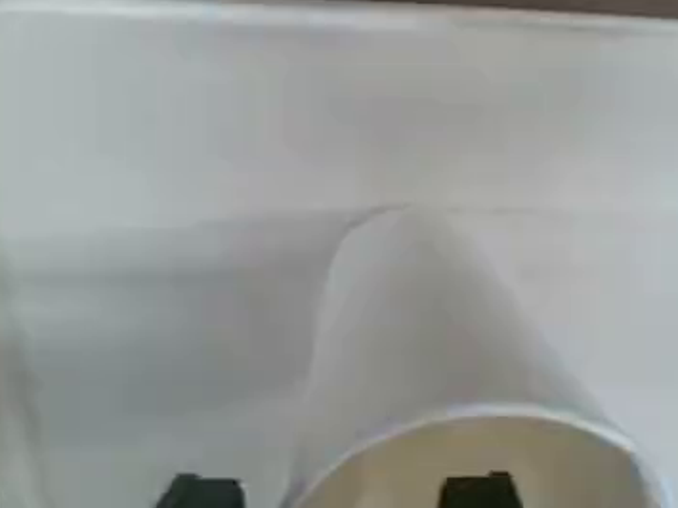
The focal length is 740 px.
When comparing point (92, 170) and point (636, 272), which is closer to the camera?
point (92, 170)

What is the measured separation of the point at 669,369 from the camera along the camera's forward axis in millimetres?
244

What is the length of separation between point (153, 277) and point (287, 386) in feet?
0.184

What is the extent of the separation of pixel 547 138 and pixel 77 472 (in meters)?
0.188

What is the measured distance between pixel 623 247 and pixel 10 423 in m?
0.202

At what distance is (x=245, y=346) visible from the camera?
9.18 inches

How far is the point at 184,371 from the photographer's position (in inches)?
9.33

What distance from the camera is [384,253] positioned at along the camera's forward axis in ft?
0.651

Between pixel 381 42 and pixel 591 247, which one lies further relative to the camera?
pixel 591 247

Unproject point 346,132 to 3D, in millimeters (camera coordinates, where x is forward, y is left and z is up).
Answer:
(202, -2, 33)

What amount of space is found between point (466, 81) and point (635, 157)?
0.055m

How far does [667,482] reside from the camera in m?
0.270

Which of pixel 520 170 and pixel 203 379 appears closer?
pixel 520 170

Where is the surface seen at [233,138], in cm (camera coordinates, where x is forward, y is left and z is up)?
(20.1, 2.8, 3.1)

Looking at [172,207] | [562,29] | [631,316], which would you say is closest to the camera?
[562,29]

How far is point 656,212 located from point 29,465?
0.714 ft

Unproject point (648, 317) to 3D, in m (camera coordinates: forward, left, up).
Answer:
(0.233, -0.101, -0.021)

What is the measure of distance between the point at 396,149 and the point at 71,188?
0.089 meters

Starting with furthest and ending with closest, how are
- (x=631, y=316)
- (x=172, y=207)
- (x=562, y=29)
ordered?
(x=631, y=316) → (x=172, y=207) → (x=562, y=29)

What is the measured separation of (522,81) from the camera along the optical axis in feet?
0.643

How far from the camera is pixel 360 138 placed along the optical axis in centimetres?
20.3

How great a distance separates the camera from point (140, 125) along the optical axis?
199 millimetres

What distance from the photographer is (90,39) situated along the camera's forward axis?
0.188 metres
